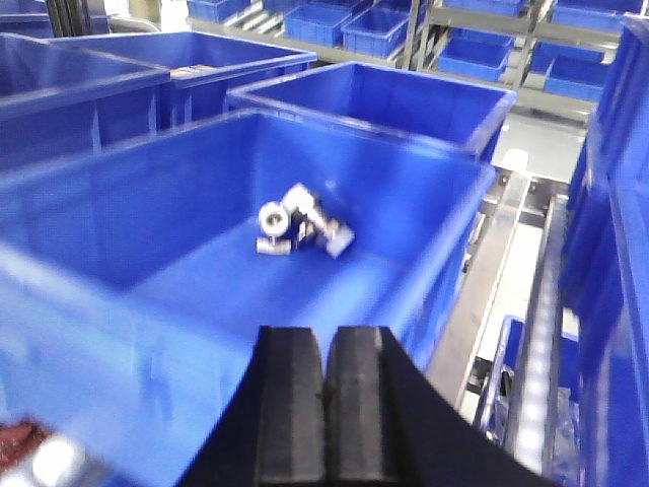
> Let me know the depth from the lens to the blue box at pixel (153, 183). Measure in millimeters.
506 mm
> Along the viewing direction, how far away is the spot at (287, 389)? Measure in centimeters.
9.5 cm
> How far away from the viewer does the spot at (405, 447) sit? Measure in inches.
3.0 in
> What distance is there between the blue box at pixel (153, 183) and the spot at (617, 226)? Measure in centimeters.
42.9 cm
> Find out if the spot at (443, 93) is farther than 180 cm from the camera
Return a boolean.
false
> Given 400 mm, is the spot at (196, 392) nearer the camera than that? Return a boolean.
true
